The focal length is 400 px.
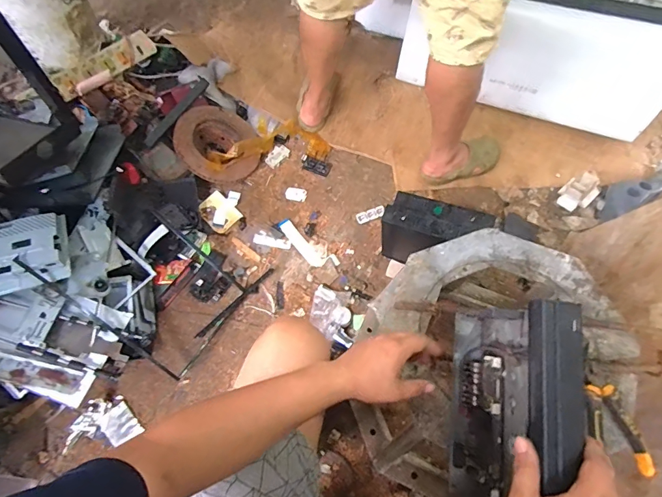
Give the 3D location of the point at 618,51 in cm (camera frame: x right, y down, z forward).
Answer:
(82.2, -56.3, 115.0)

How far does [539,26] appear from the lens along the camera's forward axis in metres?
1.170

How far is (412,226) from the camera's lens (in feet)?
2.938

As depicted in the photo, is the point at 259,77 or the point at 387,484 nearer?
the point at 387,484

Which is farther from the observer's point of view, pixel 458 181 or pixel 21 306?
pixel 458 181

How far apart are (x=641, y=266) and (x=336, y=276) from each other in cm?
72.2

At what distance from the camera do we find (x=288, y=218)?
3.887ft

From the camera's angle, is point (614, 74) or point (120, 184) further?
point (614, 74)

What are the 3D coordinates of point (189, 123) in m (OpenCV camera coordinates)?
(-0.419, -0.368, 1.186)

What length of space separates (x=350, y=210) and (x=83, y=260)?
70.5cm

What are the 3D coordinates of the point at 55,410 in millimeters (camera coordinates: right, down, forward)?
(-644, 378, 937)

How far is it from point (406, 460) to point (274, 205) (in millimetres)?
751

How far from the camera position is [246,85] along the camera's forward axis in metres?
1.335

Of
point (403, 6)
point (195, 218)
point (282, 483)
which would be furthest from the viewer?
point (403, 6)

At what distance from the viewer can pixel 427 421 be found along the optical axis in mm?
605

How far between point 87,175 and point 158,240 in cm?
23.0

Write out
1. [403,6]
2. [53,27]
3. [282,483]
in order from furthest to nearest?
1. [403,6]
2. [53,27]
3. [282,483]

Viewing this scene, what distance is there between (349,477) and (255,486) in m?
0.498

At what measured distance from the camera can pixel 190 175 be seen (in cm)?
116.6

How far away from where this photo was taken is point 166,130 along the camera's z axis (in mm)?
1166

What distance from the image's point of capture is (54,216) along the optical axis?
908 millimetres

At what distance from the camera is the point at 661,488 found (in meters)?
0.709

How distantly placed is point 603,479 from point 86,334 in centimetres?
97.6
